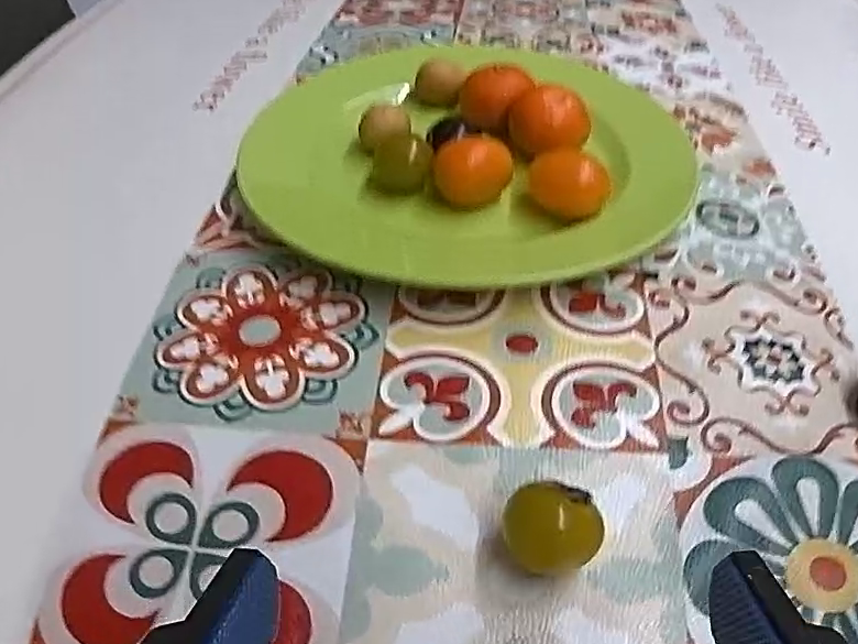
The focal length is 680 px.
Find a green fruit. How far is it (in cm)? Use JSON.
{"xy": [553, 528], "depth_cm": 17.8}
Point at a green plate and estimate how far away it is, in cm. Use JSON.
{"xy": [303, 166], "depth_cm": 30.2}
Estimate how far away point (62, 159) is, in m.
0.337
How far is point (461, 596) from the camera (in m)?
0.188
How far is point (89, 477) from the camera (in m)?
0.204
